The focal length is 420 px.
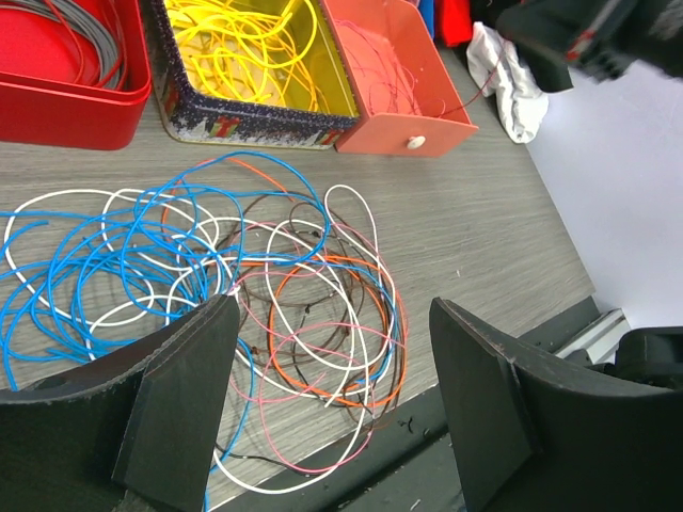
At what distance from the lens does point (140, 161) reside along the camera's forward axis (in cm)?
30.5

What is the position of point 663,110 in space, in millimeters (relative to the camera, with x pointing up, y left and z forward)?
(229, -496, 640)

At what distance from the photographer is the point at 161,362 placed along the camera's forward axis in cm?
8.7

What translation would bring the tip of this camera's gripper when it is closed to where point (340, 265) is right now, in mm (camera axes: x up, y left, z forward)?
(12, -2, 222)

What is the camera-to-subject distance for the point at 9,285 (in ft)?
0.76

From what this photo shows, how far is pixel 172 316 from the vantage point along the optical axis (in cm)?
26.4

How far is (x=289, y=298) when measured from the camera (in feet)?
1.10

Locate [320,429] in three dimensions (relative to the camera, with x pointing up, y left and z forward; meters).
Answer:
(-0.127, 0.016, 0.310)

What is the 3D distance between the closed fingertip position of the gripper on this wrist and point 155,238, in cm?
16.9

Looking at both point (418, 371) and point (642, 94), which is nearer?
point (418, 371)

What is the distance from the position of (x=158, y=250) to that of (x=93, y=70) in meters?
0.14

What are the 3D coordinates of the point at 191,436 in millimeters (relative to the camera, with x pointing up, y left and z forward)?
(-44, 37, 103)

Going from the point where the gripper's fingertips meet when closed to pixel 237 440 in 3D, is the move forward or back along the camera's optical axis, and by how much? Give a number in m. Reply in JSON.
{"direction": "forward", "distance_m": 0.123}

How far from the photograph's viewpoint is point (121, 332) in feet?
0.84

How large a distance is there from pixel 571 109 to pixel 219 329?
2.626 ft

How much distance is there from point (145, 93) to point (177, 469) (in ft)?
0.81

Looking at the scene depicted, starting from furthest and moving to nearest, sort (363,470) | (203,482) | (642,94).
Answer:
1. (642,94)
2. (363,470)
3. (203,482)

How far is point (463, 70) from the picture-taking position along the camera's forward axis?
710mm

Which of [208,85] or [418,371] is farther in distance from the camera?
[418,371]

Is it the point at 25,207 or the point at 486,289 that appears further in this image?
the point at 486,289

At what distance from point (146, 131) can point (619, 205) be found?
0.72 m

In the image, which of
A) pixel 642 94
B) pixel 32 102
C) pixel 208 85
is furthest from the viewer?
pixel 642 94

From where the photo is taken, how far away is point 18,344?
224 mm

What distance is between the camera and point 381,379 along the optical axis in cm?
35.7

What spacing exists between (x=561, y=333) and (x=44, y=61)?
661 millimetres

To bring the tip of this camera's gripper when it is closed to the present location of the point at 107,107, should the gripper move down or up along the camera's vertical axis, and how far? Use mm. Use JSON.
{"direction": "up", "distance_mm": 111}

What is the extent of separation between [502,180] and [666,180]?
26.0cm
